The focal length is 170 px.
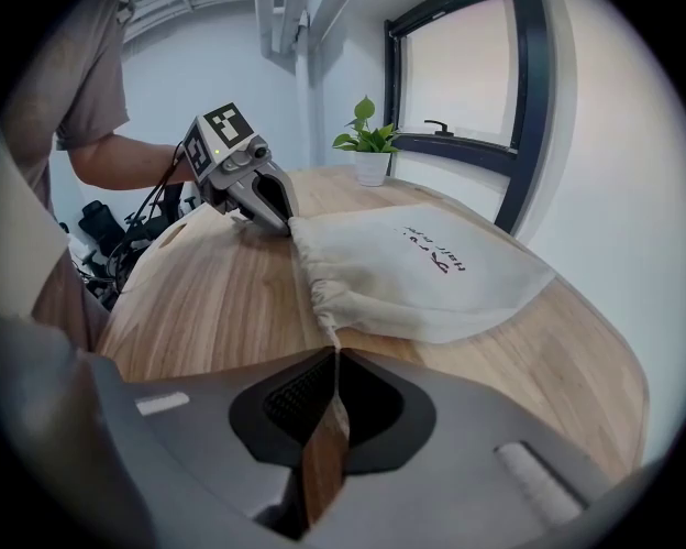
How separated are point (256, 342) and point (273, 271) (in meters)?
0.087

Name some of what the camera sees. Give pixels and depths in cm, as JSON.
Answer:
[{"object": "bag", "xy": [432, 272], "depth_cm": 15.2}, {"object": "plant", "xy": [368, 146], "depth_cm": 37.7}]

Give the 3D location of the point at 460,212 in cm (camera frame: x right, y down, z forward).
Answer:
(26.8, -13.9, 32.0)

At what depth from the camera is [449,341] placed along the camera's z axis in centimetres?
11.9

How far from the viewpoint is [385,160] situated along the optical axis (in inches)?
15.84

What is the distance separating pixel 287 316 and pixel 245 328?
0.125ft

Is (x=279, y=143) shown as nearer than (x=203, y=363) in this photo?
No

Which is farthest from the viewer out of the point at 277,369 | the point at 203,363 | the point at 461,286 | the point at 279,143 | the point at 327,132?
the point at 279,143

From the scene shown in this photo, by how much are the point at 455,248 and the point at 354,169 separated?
717 mm

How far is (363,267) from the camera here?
15.9 cm

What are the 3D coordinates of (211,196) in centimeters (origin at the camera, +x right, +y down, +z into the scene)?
(-17.6, -10.3, 17.4)

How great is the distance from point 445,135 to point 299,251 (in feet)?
3.062

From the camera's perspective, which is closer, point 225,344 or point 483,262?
point 225,344

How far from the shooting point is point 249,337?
0.121 m

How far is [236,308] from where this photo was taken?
0.142m

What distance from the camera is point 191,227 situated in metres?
0.298

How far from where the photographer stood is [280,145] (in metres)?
1.431

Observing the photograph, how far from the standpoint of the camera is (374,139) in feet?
1.195
